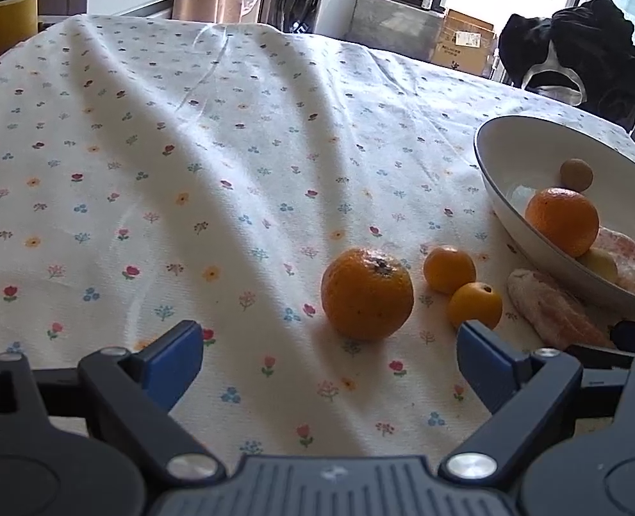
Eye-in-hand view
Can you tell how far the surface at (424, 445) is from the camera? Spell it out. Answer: Seven inches
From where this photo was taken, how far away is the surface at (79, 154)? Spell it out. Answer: Ten inches
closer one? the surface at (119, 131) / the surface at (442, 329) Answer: The surface at (442, 329)
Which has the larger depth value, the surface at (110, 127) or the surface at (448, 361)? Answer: The surface at (110, 127)
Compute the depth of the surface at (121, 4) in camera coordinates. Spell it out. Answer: Thirty-five inches
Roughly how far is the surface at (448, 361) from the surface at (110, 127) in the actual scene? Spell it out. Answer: Ten inches
